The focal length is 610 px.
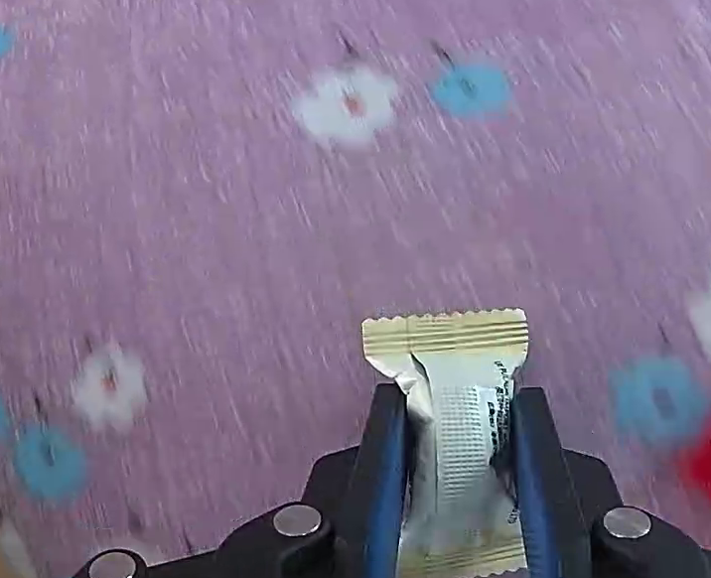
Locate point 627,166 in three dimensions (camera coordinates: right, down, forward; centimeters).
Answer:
(6.7, -3.0, 13.8)

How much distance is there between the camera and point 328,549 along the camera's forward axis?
8.0 cm

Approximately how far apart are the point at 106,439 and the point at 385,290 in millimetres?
76

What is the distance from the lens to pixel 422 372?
0.379 feet

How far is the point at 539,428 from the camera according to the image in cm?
10.1

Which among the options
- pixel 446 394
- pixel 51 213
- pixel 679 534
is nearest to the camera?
pixel 679 534

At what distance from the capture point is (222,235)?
0.14 m

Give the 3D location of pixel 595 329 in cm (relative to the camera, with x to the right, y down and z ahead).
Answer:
(5.3, 1.0, 12.8)

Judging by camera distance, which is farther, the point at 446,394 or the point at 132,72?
the point at 132,72

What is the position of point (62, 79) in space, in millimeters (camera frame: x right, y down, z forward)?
(-94, -62, 167)

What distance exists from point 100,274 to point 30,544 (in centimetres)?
7.2

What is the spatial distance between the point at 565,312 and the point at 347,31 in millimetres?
96

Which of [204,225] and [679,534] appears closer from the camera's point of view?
[679,534]

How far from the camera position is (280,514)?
84 mm

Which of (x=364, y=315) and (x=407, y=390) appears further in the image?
(x=364, y=315)

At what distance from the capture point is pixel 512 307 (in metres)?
0.13

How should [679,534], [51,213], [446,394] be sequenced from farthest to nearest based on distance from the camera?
[51,213] → [446,394] → [679,534]

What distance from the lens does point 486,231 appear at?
138 millimetres

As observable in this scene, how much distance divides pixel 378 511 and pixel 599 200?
93 millimetres

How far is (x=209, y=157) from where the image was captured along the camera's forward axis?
15.2 cm

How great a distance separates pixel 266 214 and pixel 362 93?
40mm

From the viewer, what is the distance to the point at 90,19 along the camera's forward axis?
0.17 meters

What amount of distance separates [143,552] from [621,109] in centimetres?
16.1
